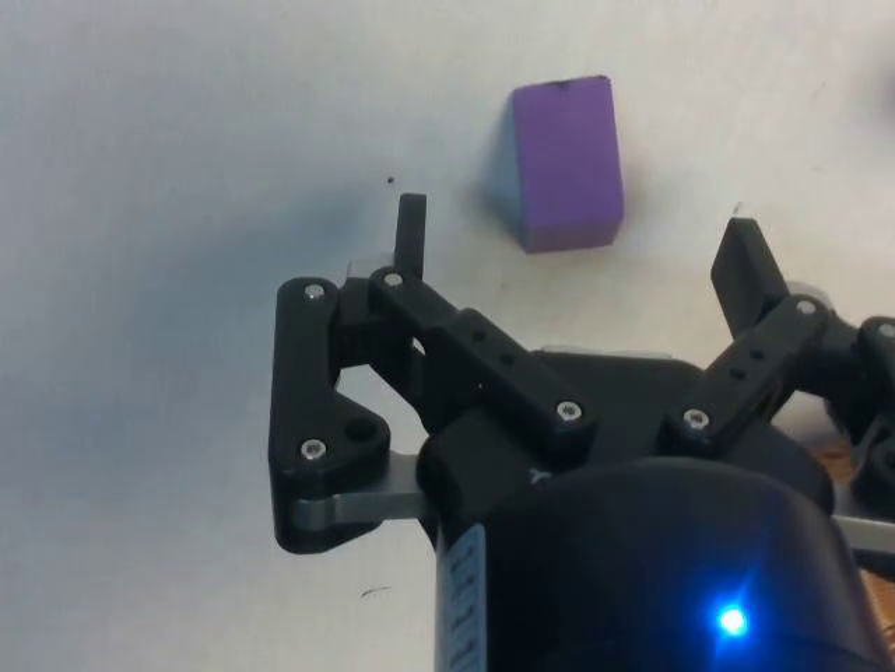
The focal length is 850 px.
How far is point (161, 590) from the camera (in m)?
0.414
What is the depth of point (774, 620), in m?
0.100
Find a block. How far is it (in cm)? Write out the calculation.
Pixel: (567, 164)
Edge pixels: (562, 81), (575, 249)
Size in pixels = √((575 − 562)² + (249 − 81)²) = 169 px
Actual size ≈ 5.3 cm
Distance from the camera = focal length × actual size ÷ size in pixels = 850 × 5.3 ÷ 169 = 26.7 cm
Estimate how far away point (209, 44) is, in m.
0.247
